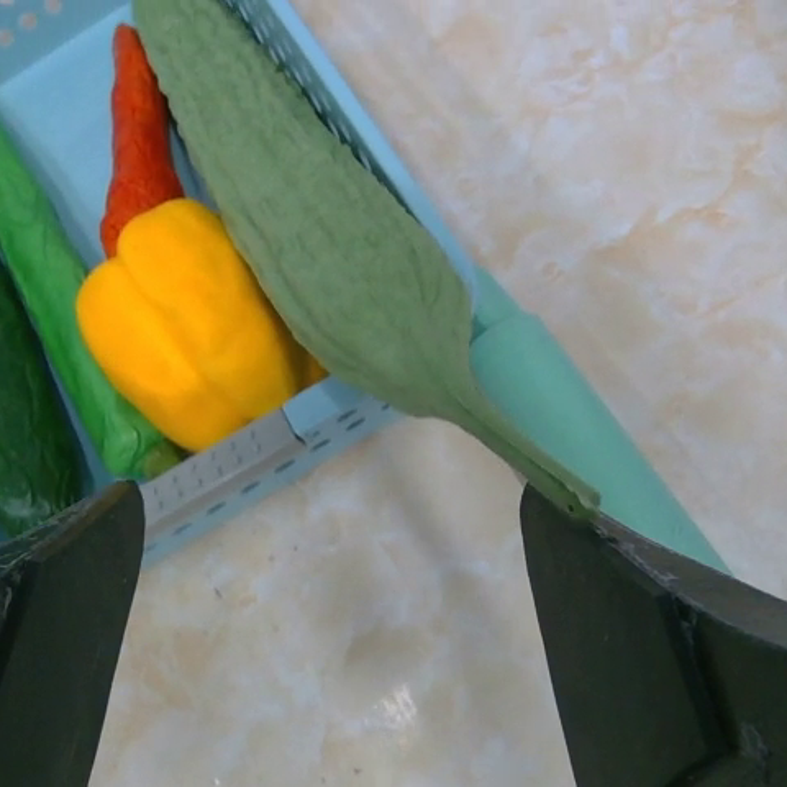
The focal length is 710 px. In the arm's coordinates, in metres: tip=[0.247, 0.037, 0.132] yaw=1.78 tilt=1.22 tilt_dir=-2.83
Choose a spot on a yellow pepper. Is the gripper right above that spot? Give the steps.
Yellow pepper: at (199, 353)
Going straight down, the gripper lands at: (425, 560)
Offset right in the picture ≈ -0.063 m
Offset up in the picture ≈ 0.061 m
Picture right, in the arm's axes = (cos(yaw), sin(yaw)) = (cos(1.78), sin(1.78)) = (-0.208, 0.978)
Picture up, in the arm's axes = (-sin(yaw), cos(yaw)) = (-0.978, -0.208)
Move = offset right * picture right + offset up * picture up = -0.063 * (-0.208, 0.978) + 0.061 * (-0.978, -0.208) = (-0.047, -0.074) m
Goal = tip + move = (0.247, 0.037) + (-0.047, -0.074) = (0.200, -0.037) m
Distance to move = sqrt((-0.047)^2 + (-0.074)^2) = 0.088 m
Lined up (within 0.02 m)? 0.088 >= 0.02, so no
